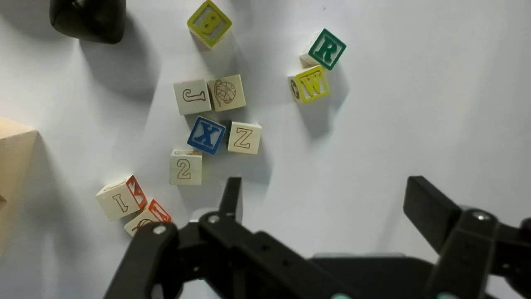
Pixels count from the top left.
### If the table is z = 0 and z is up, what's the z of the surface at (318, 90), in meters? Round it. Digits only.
0.03

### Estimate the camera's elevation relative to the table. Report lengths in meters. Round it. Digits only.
0.32

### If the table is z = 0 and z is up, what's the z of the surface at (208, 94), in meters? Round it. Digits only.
0.03

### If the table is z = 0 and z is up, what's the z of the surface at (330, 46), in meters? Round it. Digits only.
0.03

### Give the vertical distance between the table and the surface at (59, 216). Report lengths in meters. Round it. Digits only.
0.00

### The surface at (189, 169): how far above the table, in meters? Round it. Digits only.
0.03

